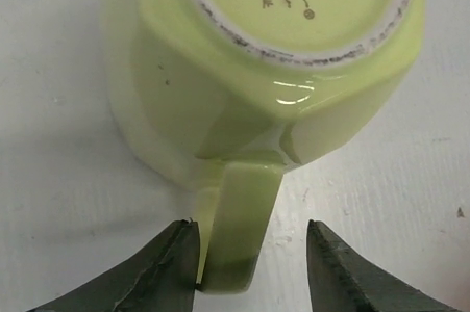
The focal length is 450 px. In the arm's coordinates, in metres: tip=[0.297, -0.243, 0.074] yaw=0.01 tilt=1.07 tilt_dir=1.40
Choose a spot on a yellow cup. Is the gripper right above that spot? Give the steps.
Yellow cup: at (264, 15)
Where the gripper would land: (251, 231)
Error right in the picture ~ -0.020 m (measured in the arm's xy plane; from this camera angle, the point appears right of the landing spot)
Error up in the picture ~ 0.037 m
Picture right, in the arm's axes = (cos(yaw), sin(yaw)) = (cos(0.01), sin(0.01)) = (1.000, 0.010)
Picture up, in the arm's axes = (-sin(yaw), cos(yaw)) = (-0.010, 1.000)
Move = error right * picture right + error up * picture up = -0.020 * (1.000, 0.010) + 0.037 * (-0.010, 1.000) = (-0.020, 0.037) m
Goal = tip + move = (0.297, -0.243) + (-0.020, 0.037) = (0.277, -0.206) m
Length of the move = sqrt((-0.020)**2 + 0.037**2) = 0.042 m
Lined up (within 0.02 m)? 0.042 >= 0.02, so no
